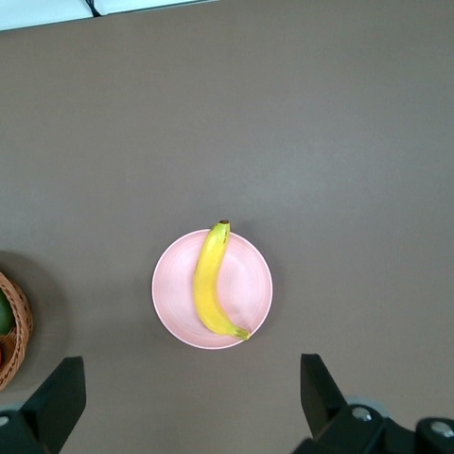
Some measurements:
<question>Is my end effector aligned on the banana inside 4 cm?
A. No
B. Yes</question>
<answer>A</answer>
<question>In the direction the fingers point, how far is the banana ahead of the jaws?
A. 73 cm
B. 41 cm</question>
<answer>B</answer>
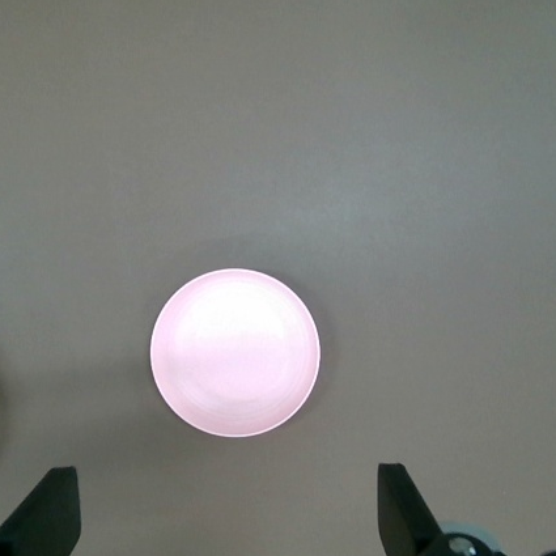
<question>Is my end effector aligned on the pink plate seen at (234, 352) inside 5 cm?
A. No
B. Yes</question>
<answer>A</answer>
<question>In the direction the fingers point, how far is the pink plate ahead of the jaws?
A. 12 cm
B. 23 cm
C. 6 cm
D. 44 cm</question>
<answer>D</answer>
